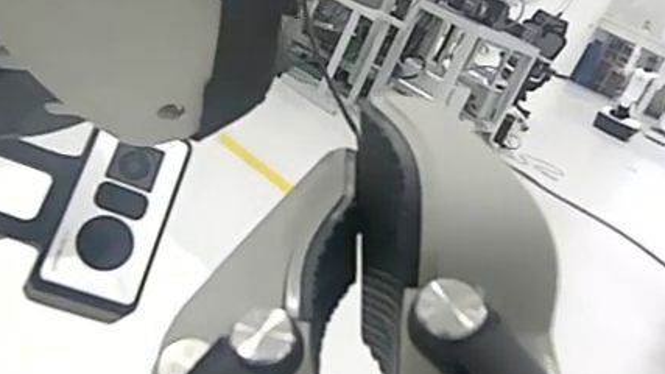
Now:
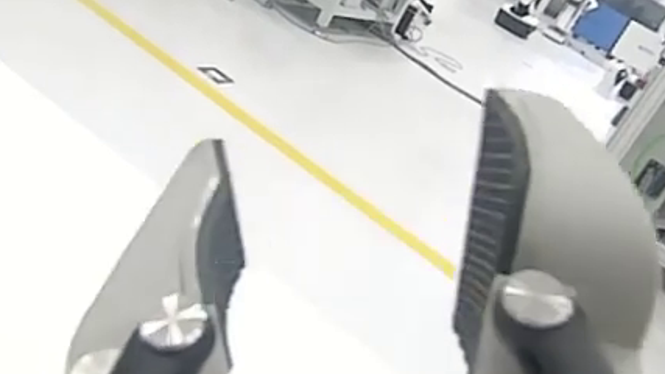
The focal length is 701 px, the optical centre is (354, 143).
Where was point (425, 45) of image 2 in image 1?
[524, 153]
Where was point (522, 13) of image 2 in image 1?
[622, 115]
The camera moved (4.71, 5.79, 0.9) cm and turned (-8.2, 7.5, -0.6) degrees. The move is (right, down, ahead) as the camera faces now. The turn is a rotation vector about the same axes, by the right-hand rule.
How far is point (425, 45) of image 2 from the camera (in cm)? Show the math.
Match in image 1: (524, 153)
Lens distortion: small
Without the rotation = (524, 153) rotated by (8.2, -7.5, 0.6) degrees = (431, 54)
Disparity in y = 54 - 45 = 9 px, too small to triangulate
Depth ≈ 513.6 cm
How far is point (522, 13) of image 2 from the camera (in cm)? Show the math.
Match in image 1: (622, 115)
Lens distortion: small
Without the rotation = (622, 115) rotated by (8.2, -7.5, 0.6) degrees = (525, 19)
Disparity in y = 19 - 13 = 6 px, too small to triangulate
Depth ≈ 614.7 cm
